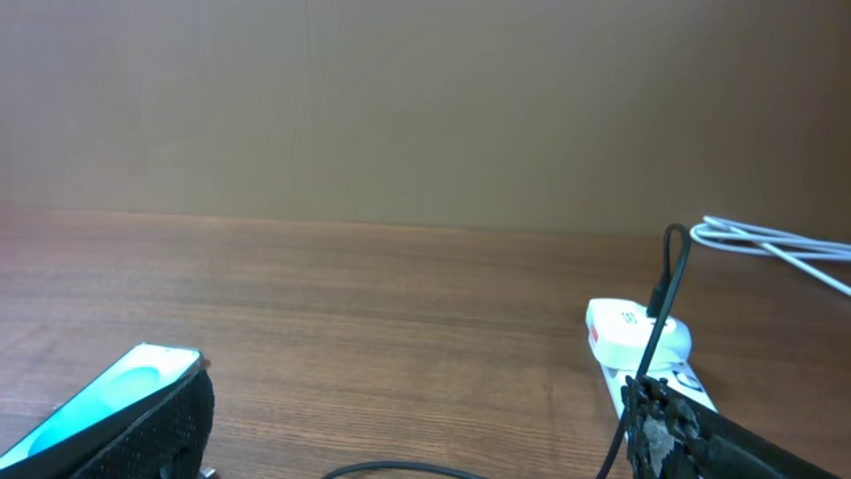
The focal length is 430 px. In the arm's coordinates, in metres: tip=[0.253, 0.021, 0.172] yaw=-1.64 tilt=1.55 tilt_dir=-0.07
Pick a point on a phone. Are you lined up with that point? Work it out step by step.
Phone: pixel (152, 366)
Where the gripper would land if lowered straight down: below the picture
Gap right in the picture ≈ -0.225 m
Gap up in the picture ≈ 0.204 m
Picture right, in the arm's axes = (cos(yaw), sin(yaw)) = (cos(-1.64), sin(-1.64)) = (-0.069, -0.998)
Picture up, in the arm's axes = (-sin(yaw), cos(yaw)) = (0.998, -0.069)
Move = gap right * picture right + gap up * picture up = -0.225 * (-0.069, -0.998) + 0.204 * (0.998, -0.069) = (0.219, 0.210) m
New position = tip + move = (0.253, 0.021) + (0.219, 0.210) = (0.472, 0.231) m
Length of the move = sqrt(0.219^2 + 0.210^2) = 0.303 m
Lined up (within 0.02 m)? 0.303 >= 0.02, so no
